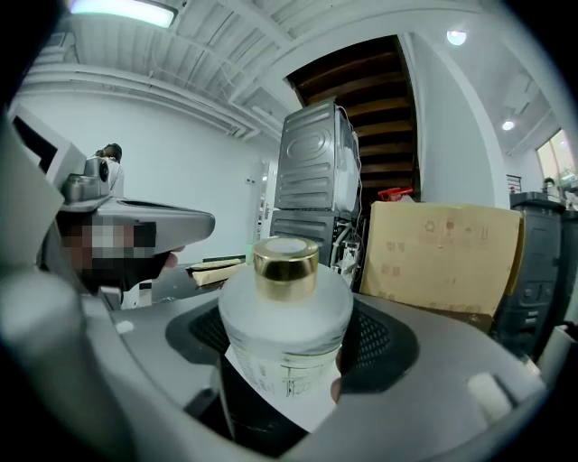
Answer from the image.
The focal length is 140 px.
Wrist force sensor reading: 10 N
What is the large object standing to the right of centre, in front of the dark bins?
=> It is a cardboard box.
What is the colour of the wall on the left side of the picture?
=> The wall on the left side is white.
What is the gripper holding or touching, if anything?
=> A bottle with a gold cap.
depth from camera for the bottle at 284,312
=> about 0.06 m
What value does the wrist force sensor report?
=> 10 N.
